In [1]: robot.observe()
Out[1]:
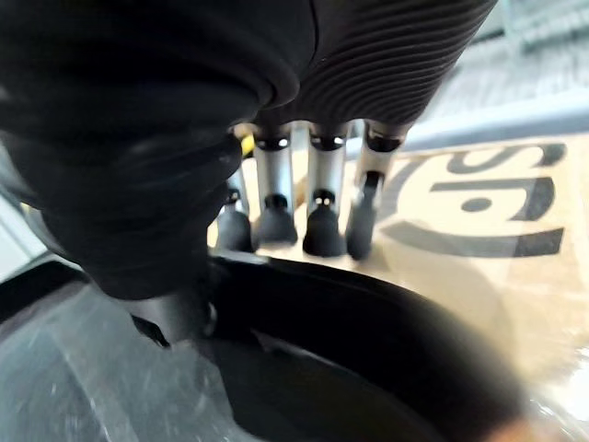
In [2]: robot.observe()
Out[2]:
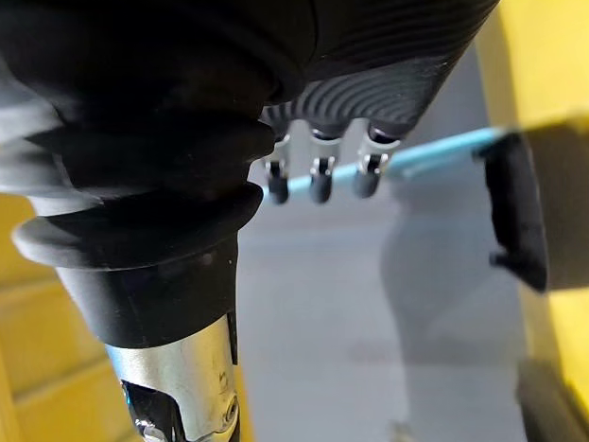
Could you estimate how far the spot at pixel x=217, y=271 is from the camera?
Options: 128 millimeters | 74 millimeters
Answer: 74 millimeters
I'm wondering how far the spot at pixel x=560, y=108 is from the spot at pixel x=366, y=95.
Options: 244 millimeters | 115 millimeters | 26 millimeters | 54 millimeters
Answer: 244 millimeters
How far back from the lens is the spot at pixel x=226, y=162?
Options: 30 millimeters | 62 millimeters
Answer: 62 millimeters
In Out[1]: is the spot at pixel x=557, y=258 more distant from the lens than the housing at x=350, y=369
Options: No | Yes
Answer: Yes
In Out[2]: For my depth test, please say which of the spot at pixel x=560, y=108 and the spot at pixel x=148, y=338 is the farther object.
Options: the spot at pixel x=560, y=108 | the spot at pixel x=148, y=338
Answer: the spot at pixel x=560, y=108
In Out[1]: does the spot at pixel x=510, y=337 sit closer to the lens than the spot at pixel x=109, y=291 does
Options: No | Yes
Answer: No
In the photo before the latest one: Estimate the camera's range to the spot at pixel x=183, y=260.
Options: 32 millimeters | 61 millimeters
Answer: 61 millimeters
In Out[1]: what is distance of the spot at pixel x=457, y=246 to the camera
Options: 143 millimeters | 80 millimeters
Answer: 143 millimeters
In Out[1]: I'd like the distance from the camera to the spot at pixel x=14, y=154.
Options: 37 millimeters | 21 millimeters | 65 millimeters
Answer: 37 millimeters
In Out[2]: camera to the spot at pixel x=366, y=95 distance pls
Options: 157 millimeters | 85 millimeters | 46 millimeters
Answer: 85 millimeters
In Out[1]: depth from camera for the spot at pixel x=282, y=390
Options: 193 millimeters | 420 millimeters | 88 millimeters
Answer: 88 millimeters
